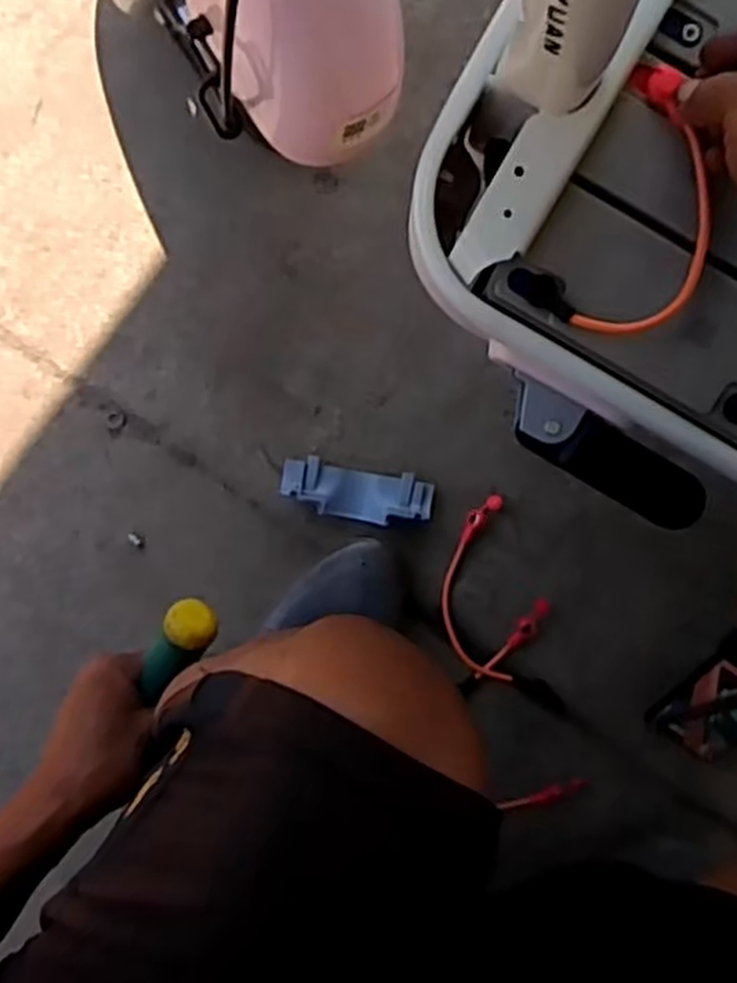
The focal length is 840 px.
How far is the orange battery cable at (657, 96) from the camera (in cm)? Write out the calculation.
Opposite edges: (678, 69), (535, 307)
True size ≈ 14.8 cm
Size in pixels = sqrt((678 - 535)^2 + (307 - 69)^2) = 278 px
Depth = focal length * true size / size in pixels = 840 * 14.8 / 278 = 44.7 cm
